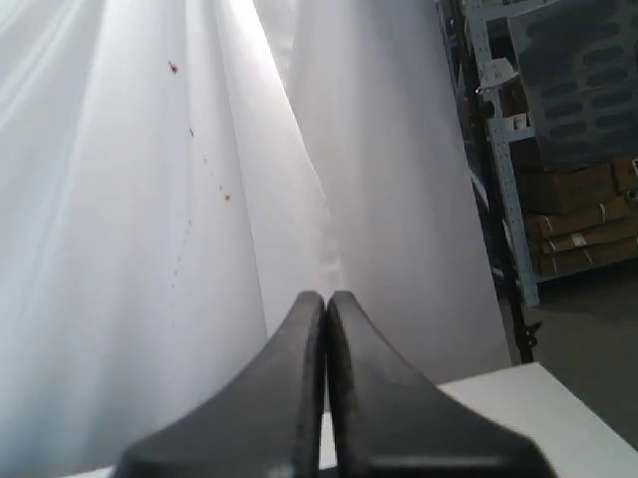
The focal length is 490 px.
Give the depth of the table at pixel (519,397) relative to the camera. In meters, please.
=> It's about 0.622 meters away.
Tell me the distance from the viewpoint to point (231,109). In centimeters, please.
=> It's 80.6 centimeters away.
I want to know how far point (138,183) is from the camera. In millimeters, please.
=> I'd estimate 816 millimeters.
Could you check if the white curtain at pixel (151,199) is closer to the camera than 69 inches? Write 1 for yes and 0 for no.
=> 1
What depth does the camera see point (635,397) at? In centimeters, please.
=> 174.3 centimeters, roughly.
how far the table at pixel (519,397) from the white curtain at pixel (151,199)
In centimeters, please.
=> Roughly 62.1 centimeters.
